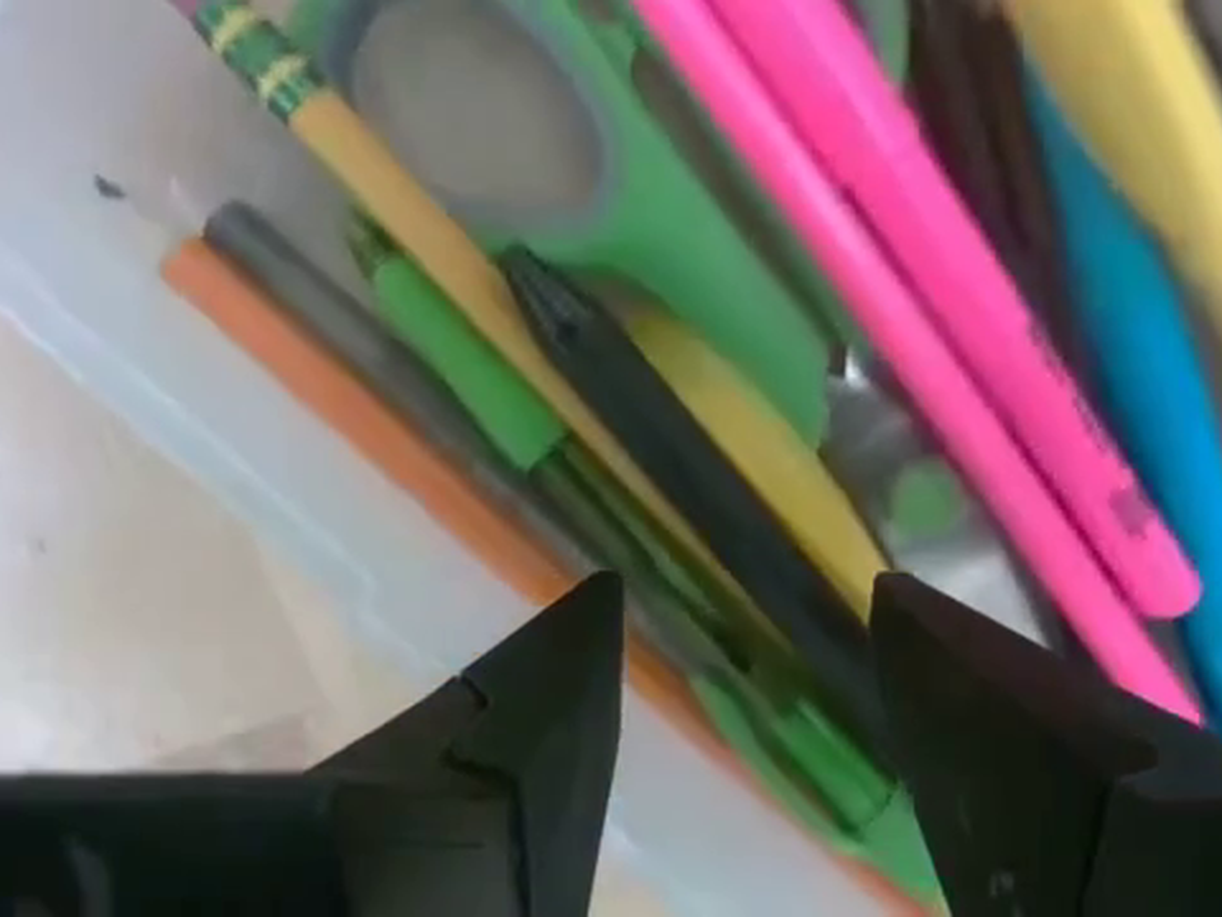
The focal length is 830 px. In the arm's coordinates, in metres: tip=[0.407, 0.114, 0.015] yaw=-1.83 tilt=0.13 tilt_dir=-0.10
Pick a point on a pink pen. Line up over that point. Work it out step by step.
Pink pen: pixel (983, 449)
Going straight down, the gripper lands at: (750, 596)
Offset right in the picture ≈ 0.030 m
Offset up in the picture ≈ 0.020 m
Picture right, in the arm's axes = (cos(yaw), sin(yaw)) = (cos(-1.83), sin(-1.83)) = (-0.256, -0.967)
Picture up, in the arm's axes = (-sin(yaw), cos(yaw)) = (0.967, -0.256)
Move = offset right × picture right + offset up × picture up = 0.030 × (-0.256, -0.967) + 0.020 × (0.967, -0.256) = (0.012, -0.034) m
Goal = tip + move = (0.407, 0.114) + (0.012, -0.034) = (0.419, 0.080) m
Length of the move = √(0.012² + (-0.034)²) = 0.036 m
Lined up before moving (within 0.02 m)? 0.036 ≥ 0.02, so no
